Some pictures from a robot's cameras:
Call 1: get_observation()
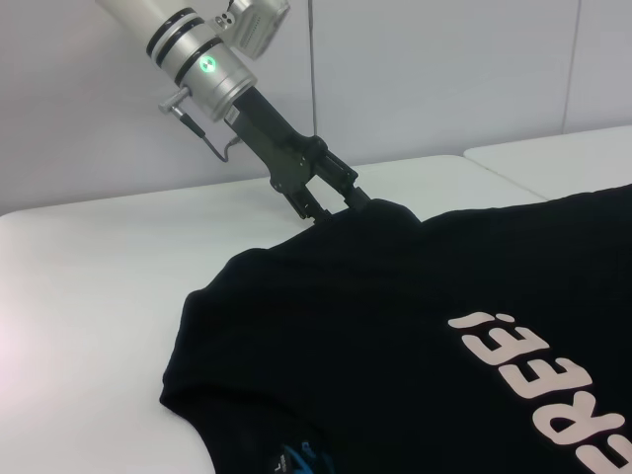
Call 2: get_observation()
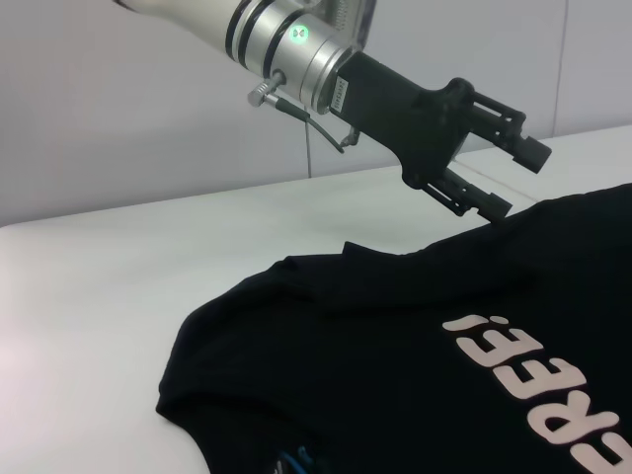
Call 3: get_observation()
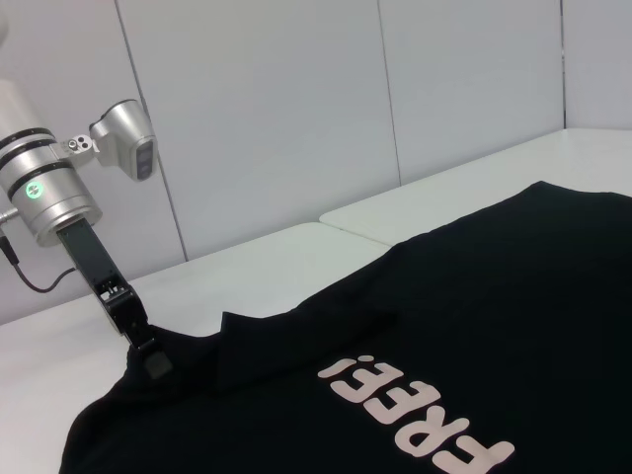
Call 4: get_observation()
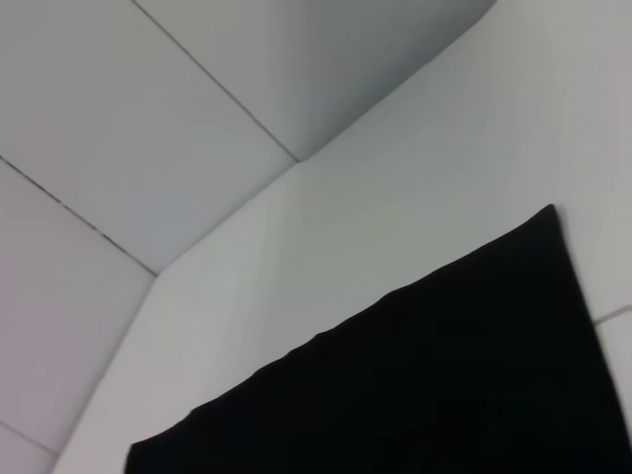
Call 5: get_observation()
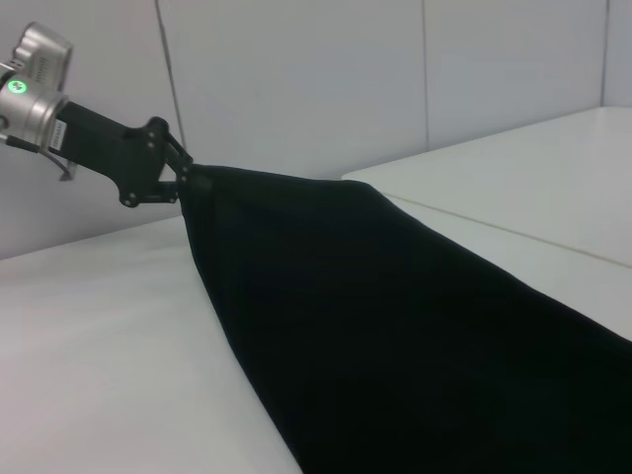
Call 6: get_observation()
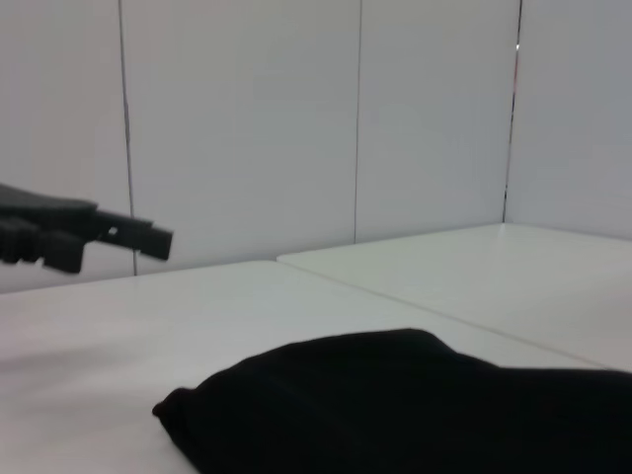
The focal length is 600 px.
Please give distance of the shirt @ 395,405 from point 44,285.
I'd say 505 mm.
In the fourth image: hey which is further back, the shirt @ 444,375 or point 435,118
Point 435,118 lies farther out.
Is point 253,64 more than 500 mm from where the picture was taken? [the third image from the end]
Yes
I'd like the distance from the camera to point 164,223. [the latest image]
I'd say 810 mm.
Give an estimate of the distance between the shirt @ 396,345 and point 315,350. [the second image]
58 mm
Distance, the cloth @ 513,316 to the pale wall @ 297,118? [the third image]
Close to 477 mm.
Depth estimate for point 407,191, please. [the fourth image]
About 614 mm.
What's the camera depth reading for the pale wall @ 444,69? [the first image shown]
802 mm.
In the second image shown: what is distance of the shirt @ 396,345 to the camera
That's 425 mm.
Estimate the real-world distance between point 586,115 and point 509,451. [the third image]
Close to 898 mm.
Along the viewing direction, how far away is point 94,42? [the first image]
Somewhere near 661 mm.
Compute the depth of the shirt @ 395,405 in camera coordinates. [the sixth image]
The camera is 411 mm from the shirt @ 395,405.
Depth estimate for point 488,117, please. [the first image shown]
Roughly 852 mm from the viewpoint.
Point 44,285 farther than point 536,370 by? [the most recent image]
That's about 257 mm.
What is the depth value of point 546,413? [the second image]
It's 355 mm away.
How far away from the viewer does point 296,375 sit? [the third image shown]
Depth: 492 mm.
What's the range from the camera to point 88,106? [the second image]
Its depth is about 686 mm.
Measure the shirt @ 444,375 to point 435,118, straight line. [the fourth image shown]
Straight line: 371 mm.
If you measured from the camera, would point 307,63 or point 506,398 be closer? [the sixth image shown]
Going with point 506,398.
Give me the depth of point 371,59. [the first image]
766 mm or so.
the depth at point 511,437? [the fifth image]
I'd say 296 mm.
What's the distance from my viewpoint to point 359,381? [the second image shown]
Maybe 389 mm.
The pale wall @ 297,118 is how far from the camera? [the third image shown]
About 879 mm from the camera.
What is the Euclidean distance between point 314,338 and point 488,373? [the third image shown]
Looks like 159 mm.
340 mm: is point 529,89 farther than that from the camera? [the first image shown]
Yes
